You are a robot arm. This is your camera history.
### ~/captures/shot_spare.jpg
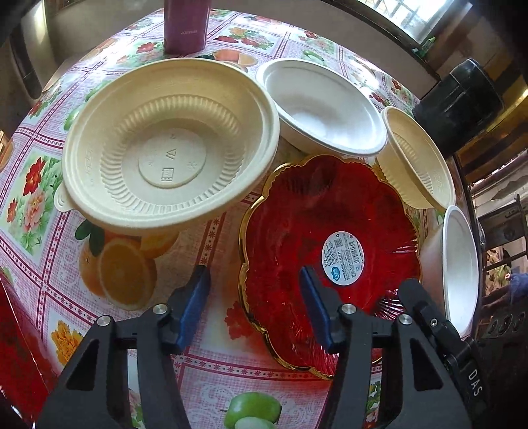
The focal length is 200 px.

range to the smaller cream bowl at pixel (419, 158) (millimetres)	212
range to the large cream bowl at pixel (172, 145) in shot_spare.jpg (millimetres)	148
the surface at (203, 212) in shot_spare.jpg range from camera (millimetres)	87
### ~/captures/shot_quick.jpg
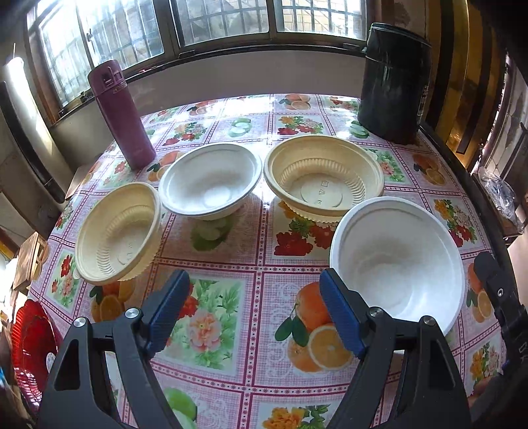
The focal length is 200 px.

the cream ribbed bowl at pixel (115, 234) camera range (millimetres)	250
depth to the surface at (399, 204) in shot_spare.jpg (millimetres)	146
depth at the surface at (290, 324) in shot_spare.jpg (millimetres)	118
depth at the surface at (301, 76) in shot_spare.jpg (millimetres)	174
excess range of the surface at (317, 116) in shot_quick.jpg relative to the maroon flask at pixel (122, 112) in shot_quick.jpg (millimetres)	138
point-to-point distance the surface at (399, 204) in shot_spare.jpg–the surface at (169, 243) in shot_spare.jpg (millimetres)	187
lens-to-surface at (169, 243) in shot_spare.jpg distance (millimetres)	126
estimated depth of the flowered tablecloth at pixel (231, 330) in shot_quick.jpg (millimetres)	167
